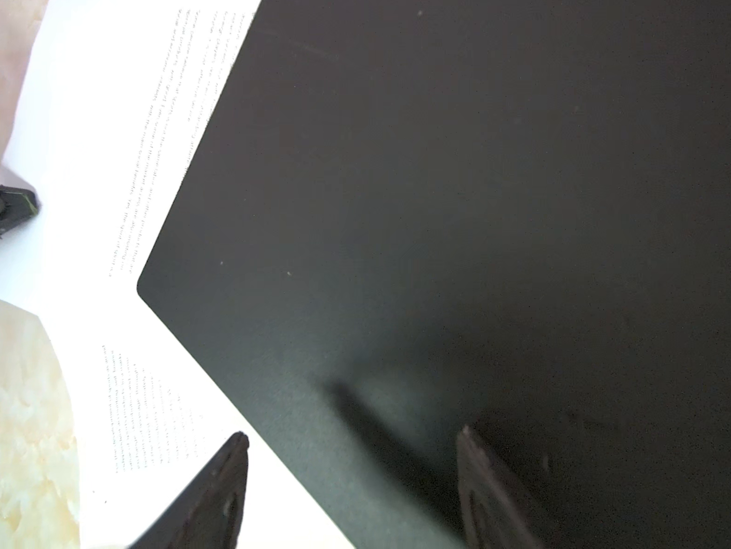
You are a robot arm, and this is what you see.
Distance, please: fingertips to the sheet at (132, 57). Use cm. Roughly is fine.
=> ~24 cm.
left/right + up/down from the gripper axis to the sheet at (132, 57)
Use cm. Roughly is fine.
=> Left by 13 cm, then up by 11 cm.
